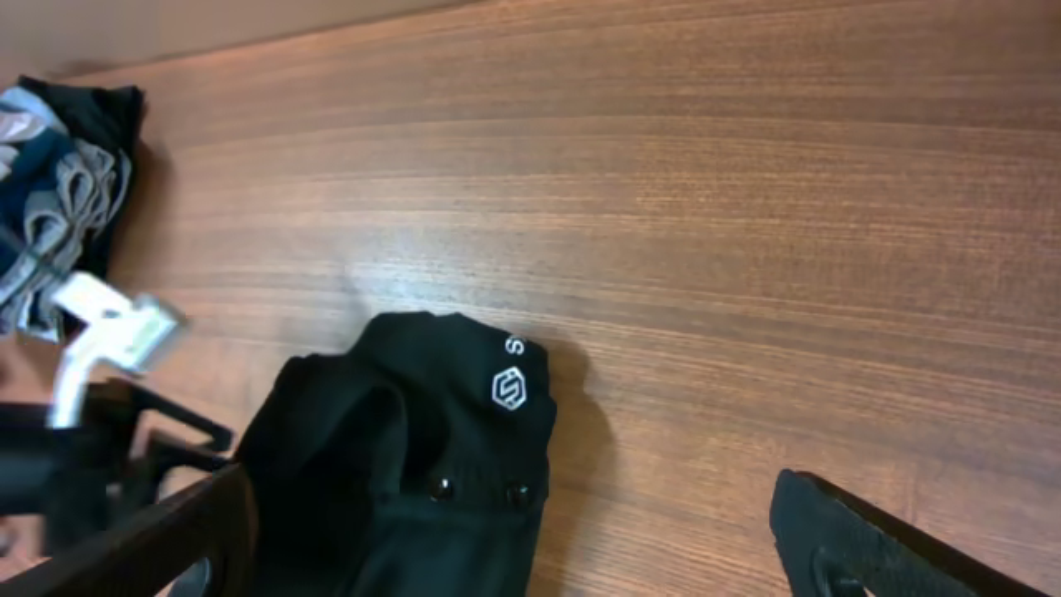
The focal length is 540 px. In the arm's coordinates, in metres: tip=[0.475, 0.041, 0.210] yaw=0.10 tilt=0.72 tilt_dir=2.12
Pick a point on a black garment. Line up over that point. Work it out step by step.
Black garment: pixel (395, 529)
Spot straight below the gripper: (672, 438)
Gap right in the image: about -0.144 m
Gap up in the image: about -0.049 m
Image right, in the arm's axes = (cos(yaw), sin(yaw)) = (cos(0.10), sin(0.10)) = (0.995, 0.100)
Image up, in the arm's axes = (-sin(yaw), cos(yaw)) = (-0.100, 0.995)
Move = gap right * image right + gap up * image up = -0.144 * (0.995, 0.100) + (-0.049) * (-0.100, 0.995) = (-0.138, -0.063) m
Goal = tip + move = (0.475, 0.041) + (-0.138, -0.063) = (0.337, -0.022) m
Distance to move = sqrt((-0.138)^2 + (-0.063)^2) = 0.152 m
Lined up before the move (within 0.02 m)? 0.152 >= 0.02, so no
